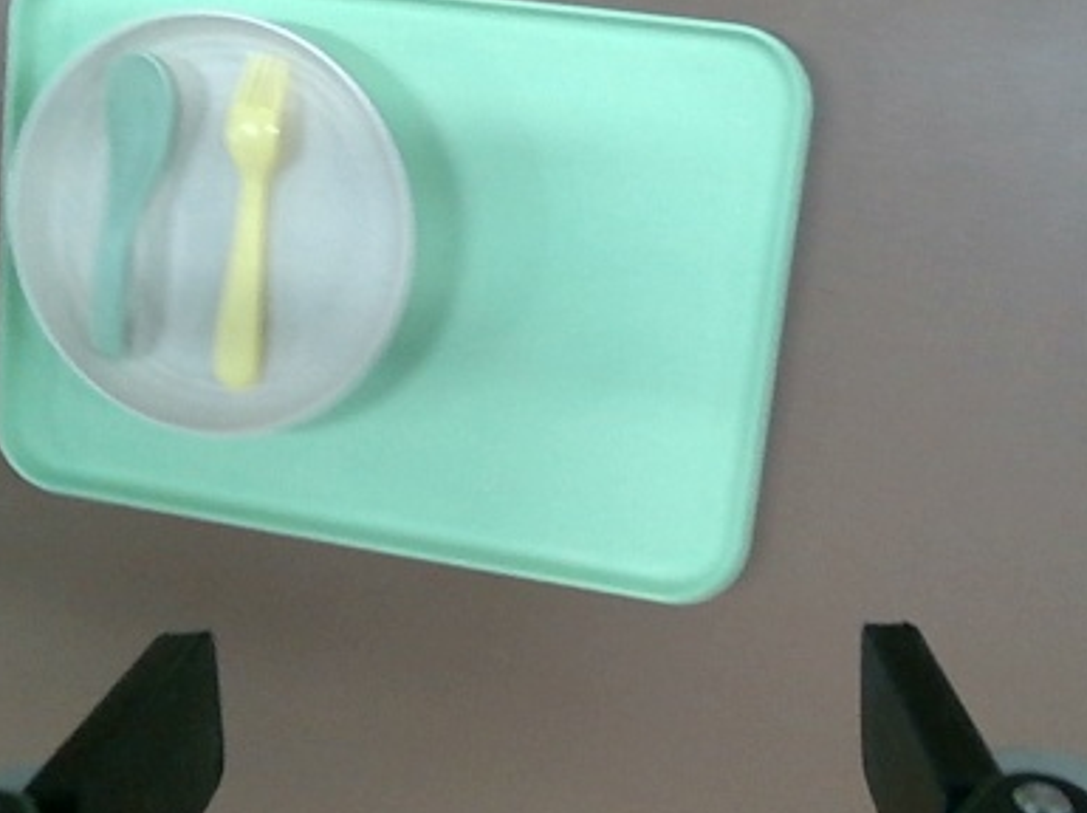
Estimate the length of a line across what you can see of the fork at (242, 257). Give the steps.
True span ~ 16.2 cm
Edges: (230, 390), (263, 53)
Apparent span = sqrt((263 - 230)**2 + (390 - 53)**2) = 339 px
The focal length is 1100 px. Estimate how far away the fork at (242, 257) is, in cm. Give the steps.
Depth = focal length * true span / apparent span = 1100 * 16.2 / 339 = 52.6 cm
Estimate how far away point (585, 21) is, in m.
0.487
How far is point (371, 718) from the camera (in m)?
0.550
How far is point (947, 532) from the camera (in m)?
0.495
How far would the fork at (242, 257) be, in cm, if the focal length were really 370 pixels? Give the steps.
Depth = focal length * true span / apparent span = 370 * 16.2 / 339 = 17.7 cm
